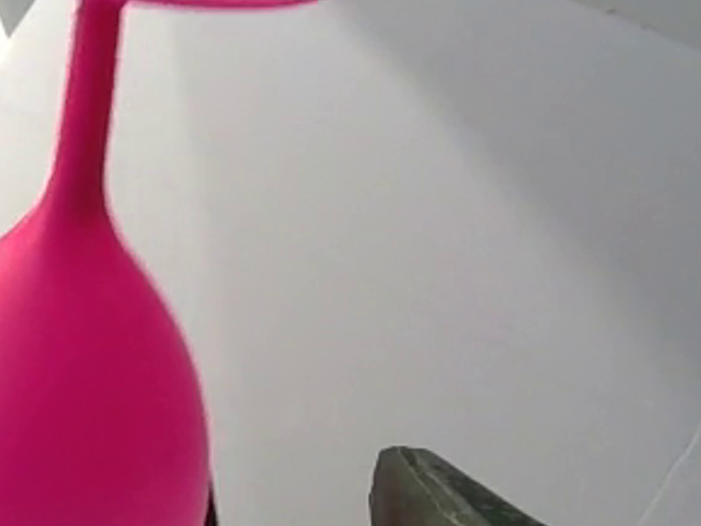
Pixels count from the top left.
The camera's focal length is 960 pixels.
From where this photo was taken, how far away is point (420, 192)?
approx. 75.3 centimetres
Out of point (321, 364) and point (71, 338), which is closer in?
point (71, 338)
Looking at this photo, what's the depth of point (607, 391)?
approx. 70.1 centimetres
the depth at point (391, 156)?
approx. 76.4 centimetres
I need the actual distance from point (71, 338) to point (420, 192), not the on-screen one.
approx. 59.7 centimetres
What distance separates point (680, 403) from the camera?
approx. 70.0 centimetres
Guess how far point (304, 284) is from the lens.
approx. 72.2 centimetres
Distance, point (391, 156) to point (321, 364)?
approx. 17.6 centimetres
